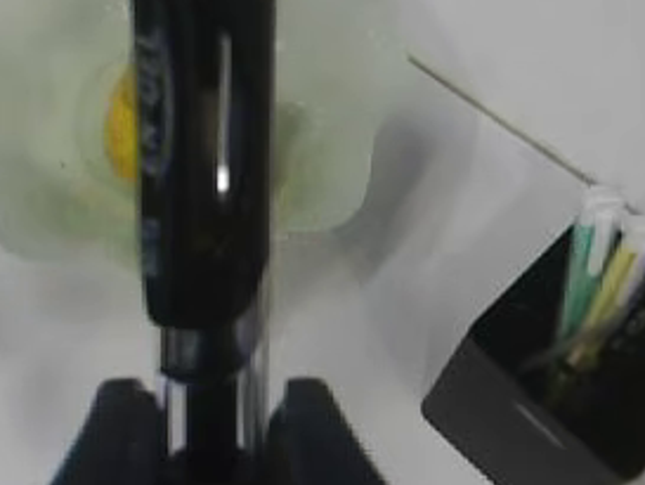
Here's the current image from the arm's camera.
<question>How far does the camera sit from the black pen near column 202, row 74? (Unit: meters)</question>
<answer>0.10 m</answer>
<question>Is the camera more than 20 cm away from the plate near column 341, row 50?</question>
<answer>Yes</answer>
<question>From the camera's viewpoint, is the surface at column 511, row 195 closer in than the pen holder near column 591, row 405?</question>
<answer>No</answer>
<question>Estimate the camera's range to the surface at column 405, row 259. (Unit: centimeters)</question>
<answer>55 cm</answer>
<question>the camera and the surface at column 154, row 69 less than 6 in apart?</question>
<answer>Yes</answer>
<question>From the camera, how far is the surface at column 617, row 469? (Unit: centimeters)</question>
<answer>42 cm</answer>
